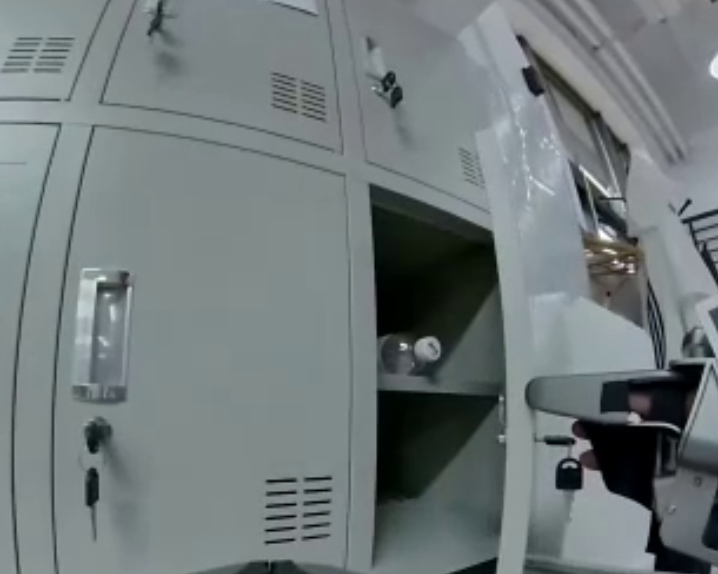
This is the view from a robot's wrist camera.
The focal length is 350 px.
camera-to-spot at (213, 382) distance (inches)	10.3
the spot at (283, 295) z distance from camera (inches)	12.8
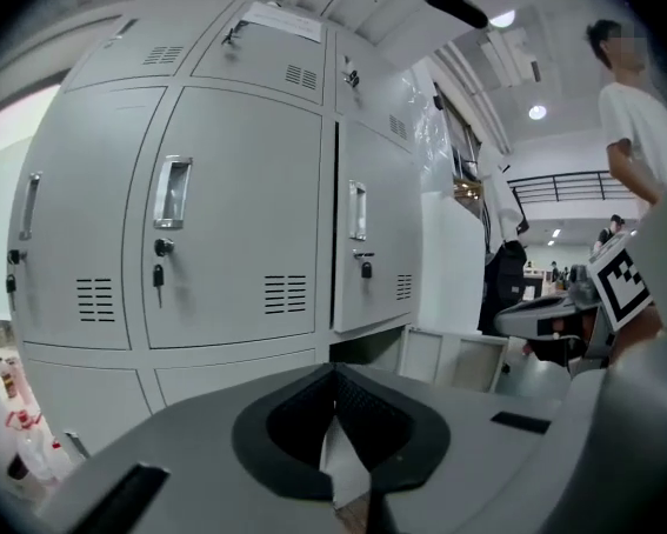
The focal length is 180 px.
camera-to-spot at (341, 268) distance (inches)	11.9
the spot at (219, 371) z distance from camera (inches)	8.5
